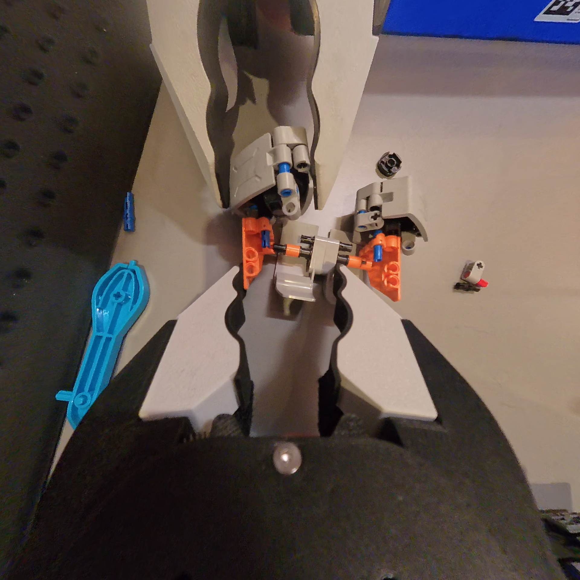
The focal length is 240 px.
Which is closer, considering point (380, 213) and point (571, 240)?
point (380, 213)

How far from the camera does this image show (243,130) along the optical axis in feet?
0.545

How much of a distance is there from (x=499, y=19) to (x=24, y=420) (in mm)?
397

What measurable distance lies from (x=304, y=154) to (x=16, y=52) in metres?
0.173

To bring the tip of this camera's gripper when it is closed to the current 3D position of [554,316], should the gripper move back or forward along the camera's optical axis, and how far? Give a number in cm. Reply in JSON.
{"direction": "forward", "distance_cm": 2.5}

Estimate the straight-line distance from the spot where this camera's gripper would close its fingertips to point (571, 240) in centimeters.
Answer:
21.9

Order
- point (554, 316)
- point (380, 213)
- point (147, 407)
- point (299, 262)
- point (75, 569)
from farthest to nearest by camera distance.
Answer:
1. point (554, 316)
2. point (299, 262)
3. point (380, 213)
4. point (147, 407)
5. point (75, 569)

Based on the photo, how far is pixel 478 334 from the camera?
169 mm

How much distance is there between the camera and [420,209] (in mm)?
133

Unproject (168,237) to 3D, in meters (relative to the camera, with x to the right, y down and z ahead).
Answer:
(-0.076, -0.033, 0.153)

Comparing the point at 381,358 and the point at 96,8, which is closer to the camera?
the point at 381,358

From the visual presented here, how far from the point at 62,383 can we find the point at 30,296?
0.048m

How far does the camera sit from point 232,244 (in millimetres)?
157

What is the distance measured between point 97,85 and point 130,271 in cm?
10.7

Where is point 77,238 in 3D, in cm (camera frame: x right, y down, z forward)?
(-11.5, -2.8, 13.2)

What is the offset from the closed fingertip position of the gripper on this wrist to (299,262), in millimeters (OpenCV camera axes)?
(6, -3, 3)

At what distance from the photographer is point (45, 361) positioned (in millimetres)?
123

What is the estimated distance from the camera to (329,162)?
110 millimetres

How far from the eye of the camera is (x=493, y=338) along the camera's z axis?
0.170 metres

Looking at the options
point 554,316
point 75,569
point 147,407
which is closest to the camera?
point 75,569

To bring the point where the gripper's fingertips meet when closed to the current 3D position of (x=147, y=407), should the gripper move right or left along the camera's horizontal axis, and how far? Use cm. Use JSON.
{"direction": "left", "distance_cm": 3.7}

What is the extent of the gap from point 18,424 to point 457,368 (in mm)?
249

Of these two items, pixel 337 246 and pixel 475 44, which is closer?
pixel 337 246

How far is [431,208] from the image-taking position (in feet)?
0.579

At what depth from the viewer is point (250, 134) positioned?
0.166m

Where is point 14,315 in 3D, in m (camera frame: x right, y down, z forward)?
(-0.136, 0.012, 0.120)

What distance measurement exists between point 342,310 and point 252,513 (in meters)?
0.074
